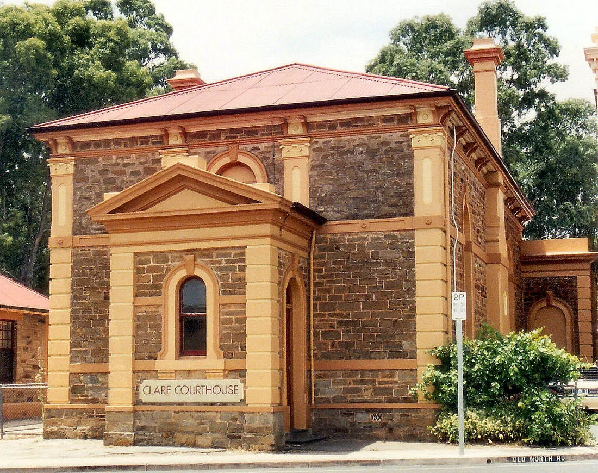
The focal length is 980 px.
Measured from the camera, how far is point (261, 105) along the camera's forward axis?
19844 millimetres

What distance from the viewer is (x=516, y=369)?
17484mm

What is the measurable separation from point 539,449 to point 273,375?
4.66m

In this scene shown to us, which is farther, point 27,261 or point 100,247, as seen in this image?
point 27,261

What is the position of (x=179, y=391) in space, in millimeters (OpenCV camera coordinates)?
(-2117, 2753, 17453)

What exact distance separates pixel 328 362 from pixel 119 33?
76.0ft

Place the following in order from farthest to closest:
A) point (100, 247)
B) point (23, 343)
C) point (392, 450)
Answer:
point (23, 343)
point (100, 247)
point (392, 450)

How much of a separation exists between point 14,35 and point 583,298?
21.8 meters

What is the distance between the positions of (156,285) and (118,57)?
72.8 feet

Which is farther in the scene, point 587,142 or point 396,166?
point 587,142

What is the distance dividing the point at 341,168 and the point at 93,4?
2532 centimetres

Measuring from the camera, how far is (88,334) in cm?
2022

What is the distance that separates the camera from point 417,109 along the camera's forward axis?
19.0m

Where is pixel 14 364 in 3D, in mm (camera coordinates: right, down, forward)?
(-7750, 3493, 26844)

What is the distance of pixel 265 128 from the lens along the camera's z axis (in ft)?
65.7

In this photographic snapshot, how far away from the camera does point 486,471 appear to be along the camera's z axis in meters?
14.2

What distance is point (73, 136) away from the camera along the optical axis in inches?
824

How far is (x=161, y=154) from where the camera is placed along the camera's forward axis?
20.6 m

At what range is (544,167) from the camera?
42.7m

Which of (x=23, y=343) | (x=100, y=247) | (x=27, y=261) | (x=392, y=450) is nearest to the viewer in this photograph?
(x=392, y=450)

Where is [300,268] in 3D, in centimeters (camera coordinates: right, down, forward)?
(4, 61, 1888)

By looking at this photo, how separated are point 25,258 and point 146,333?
22.1 m

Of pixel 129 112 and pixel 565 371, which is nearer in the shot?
pixel 565 371
